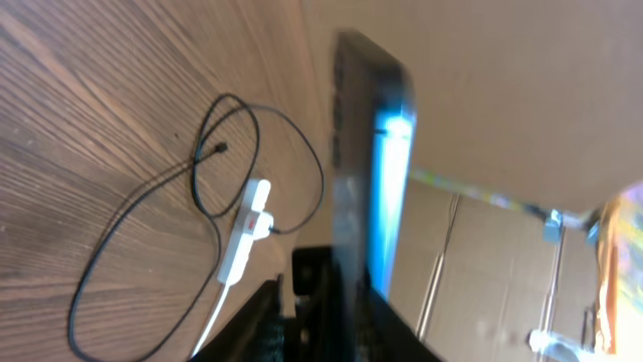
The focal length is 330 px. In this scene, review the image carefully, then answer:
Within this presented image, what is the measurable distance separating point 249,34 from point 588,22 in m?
0.491

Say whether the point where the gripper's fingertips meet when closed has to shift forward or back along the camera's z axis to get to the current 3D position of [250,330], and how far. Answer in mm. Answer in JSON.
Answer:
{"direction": "back", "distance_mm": 31}

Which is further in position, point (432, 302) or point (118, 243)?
point (432, 302)

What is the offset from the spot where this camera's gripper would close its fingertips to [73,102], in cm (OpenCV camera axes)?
(-20.9, -10.1, 17.7)

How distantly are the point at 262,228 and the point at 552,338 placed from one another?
881mm

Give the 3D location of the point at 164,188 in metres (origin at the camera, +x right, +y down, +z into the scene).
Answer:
(-0.199, 0.008, 0.409)

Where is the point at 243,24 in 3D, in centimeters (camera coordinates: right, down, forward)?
(-11.1, -22.1, 45.6)

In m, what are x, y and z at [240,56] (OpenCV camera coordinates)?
(-0.119, -0.182, 0.474)

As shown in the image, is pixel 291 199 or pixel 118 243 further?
pixel 291 199

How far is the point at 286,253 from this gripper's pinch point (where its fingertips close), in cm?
93.2

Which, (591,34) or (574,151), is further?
(574,151)

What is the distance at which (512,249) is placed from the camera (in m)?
0.998

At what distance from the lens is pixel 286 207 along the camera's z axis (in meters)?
0.859

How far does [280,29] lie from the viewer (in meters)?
0.555

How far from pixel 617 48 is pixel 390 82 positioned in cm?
62.1

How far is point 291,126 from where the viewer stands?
727mm

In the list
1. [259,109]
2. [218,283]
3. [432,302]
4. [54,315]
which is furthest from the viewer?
[432,302]

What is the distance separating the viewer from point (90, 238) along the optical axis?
328mm

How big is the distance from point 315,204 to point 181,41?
0.808m

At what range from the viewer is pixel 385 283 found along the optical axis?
0.307 ft

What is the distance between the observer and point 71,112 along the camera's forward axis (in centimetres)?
27.4

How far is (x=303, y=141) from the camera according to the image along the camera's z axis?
0.826 meters

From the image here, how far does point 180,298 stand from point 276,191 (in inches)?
12.31

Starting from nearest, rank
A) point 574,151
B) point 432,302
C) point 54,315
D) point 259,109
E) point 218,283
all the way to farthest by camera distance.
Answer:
point 54,315
point 259,109
point 218,283
point 574,151
point 432,302

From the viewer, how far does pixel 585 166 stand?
74.8cm

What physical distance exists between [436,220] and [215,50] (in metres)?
0.865

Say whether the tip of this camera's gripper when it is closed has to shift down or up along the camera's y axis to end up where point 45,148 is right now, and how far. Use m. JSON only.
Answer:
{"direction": "up", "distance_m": 0.061}
